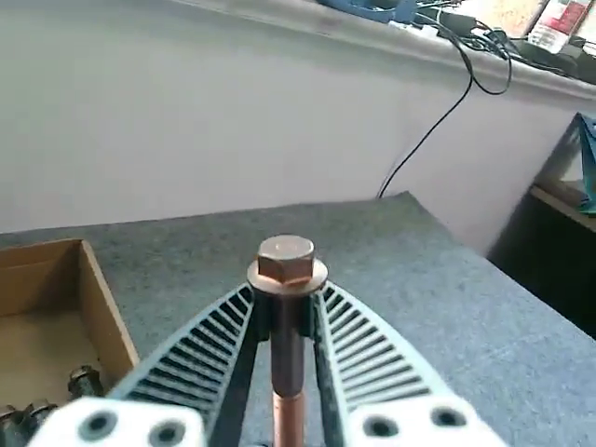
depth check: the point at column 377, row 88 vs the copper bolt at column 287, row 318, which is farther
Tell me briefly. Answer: The point at column 377, row 88 lies farther out.
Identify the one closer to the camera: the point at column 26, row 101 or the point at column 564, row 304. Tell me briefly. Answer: The point at column 26, row 101 sits closer.
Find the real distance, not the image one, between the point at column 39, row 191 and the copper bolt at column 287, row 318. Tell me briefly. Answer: Somewhere around 364 mm.
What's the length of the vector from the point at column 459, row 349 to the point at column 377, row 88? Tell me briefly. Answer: I'd say 317 mm.
